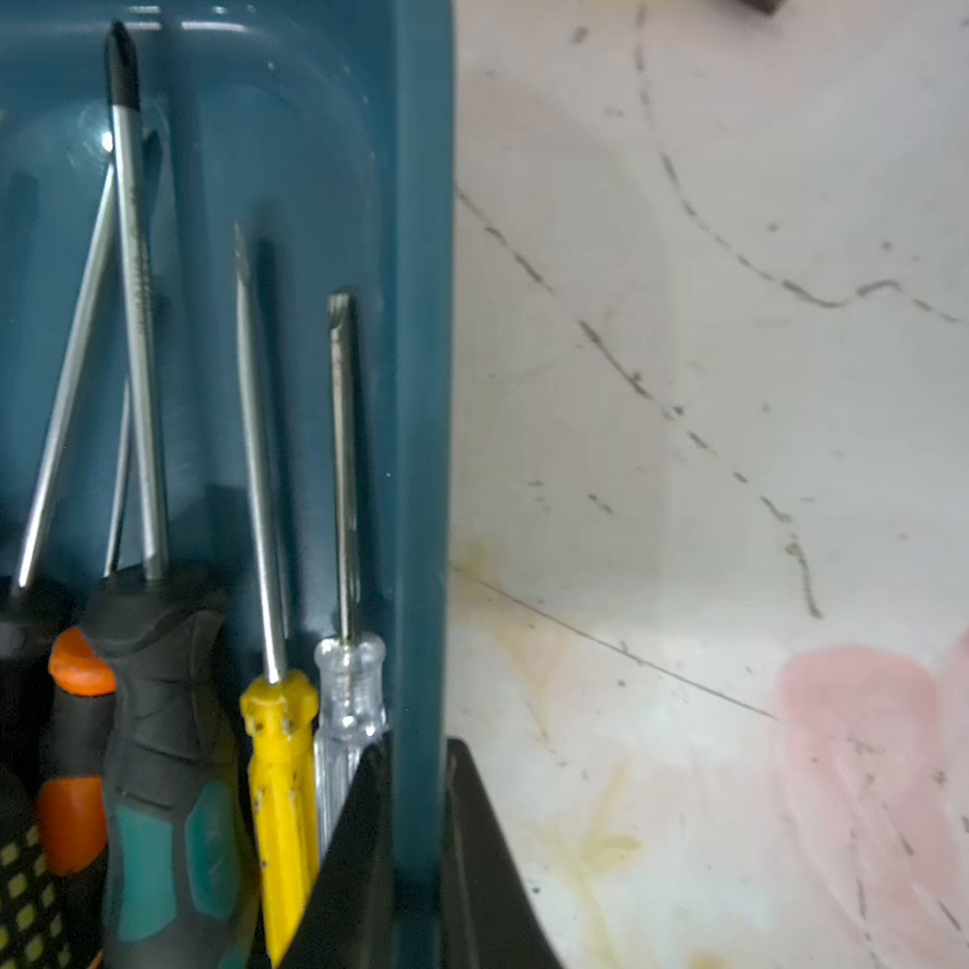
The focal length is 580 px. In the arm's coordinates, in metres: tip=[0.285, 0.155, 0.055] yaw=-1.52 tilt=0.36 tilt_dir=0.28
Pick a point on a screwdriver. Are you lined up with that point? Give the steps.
Screwdriver: pixel (282, 702)
Going straight down, the gripper lands at: (411, 776)
Gap right in the image ≈ -0.028 m
Gap up in the image ≈ -0.001 m
Image right, in the arm's axes = (cos(yaw), sin(yaw)) = (cos(-1.52), sin(-1.52)) = (0.051, -0.999)
Image up, in the arm's axes = (-sin(yaw), cos(yaw)) = (0.999, 0.051)
Move = gap right · image right + gap up · image up = -0.028 · (0.051, -0.999) + (-0.001) · (0.999, 0.051) = (-0.002, 0.028) m
Goal = tip + move = (0.285, 0.155) + (-0.002, 0.028) = (0.283, 0.183) m
Length of the move = √((-0.002)² + 0.028²) = 0.028 m
Lined up (within 0.02 m)? 0.028 ≥ 0.02, so no
